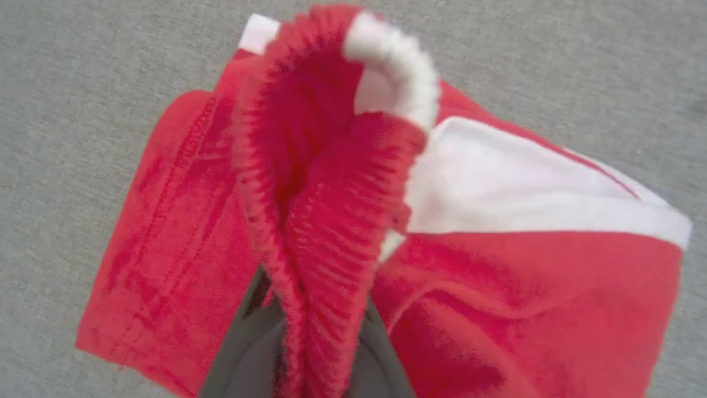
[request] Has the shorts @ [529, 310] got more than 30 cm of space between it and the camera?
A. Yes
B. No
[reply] B
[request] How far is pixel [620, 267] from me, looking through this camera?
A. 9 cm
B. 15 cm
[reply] B
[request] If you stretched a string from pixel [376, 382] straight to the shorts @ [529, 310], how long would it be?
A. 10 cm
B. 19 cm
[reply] A
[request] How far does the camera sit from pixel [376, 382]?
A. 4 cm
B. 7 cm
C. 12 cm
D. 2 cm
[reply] B
